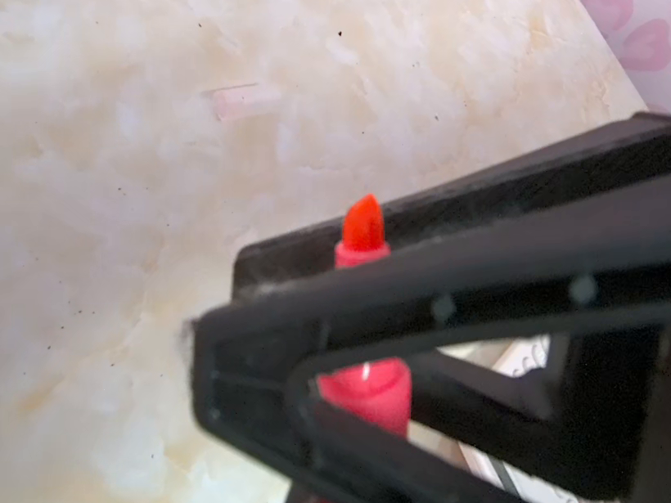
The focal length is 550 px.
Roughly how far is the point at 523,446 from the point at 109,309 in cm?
18.5

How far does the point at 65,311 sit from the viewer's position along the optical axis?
228mm

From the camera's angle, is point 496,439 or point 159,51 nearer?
point 496,439

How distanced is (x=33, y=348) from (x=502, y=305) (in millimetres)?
208

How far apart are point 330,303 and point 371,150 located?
282 mm

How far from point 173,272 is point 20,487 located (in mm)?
91

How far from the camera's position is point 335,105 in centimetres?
33.7

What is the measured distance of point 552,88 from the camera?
478 mm

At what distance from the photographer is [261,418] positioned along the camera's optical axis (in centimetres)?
7.3

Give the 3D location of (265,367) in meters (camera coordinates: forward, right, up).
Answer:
(0.071, -0.009, -0.013)

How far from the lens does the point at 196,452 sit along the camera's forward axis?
0.781 ft

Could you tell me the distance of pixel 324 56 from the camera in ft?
1.13

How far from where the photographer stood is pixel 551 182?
88mm

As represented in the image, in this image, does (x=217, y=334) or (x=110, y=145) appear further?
(x=110, y=145)

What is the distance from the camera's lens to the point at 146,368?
23.7cm

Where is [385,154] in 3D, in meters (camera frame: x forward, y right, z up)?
(0.345, 0.032, 0.058)

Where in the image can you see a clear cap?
[243,100]

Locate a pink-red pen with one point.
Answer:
(366, 395)

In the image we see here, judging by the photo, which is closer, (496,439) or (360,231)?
(360,231)
